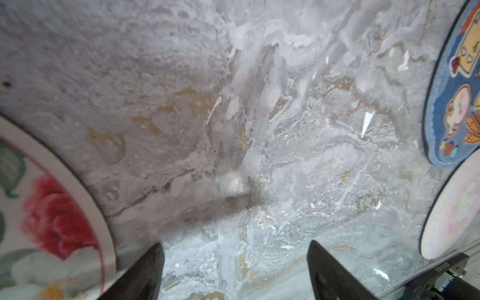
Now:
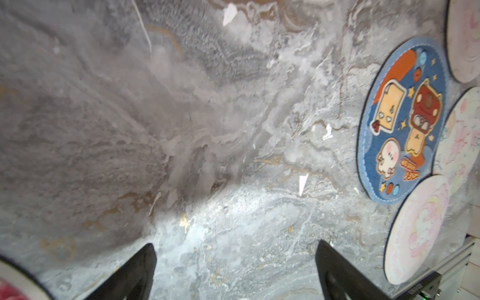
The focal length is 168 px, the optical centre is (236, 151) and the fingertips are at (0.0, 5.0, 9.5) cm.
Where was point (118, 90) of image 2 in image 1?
out of view
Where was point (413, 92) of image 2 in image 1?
out of view
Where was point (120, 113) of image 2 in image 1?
out of view
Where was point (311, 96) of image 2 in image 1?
[398, 5]
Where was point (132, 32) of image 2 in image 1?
out of view
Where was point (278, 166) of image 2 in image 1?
[347, 93]
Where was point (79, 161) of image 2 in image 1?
[134, 29]
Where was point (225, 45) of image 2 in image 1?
out of view
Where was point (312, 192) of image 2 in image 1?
[374, 135]
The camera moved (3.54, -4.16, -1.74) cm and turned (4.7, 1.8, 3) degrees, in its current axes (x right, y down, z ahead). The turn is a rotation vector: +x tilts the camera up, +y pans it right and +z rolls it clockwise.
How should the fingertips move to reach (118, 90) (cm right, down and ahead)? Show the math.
Match in image 1: out of view, so can't triangulate
Depth by eye: about 8.6 cm
Right of the camera = (x - centre x) * depth / focal length = (118 - 236) * 8.6 / 168 = -6.0 cm
Down from the camera = (y - centre y) * depth / focal length = (90 - 151) * 8.6 / 168 = -3.1 cm
From the fingertips = (right, down, depth) - fingertips = (-6.0, -3.1, 8.6) - (0.0, 5.0, 9.5) = (-6.0, -8.1, -0.9) cm
Between the fingers? no
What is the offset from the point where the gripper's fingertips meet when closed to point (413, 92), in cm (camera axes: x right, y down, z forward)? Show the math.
Match in image 1: out of view, so can't triangulate
Depth by eye: about 18.8 cm
Right of the camera: about 19.8 cm
Down from the camera: about -6.2 cm
From the fingertips = (right, down, depth) - fingertips = (19.8, -6.2, 18.8) - (0.0, 5.0, 9.5) = (19.8, -11.2, 9.3) cm
Between the fingers? no
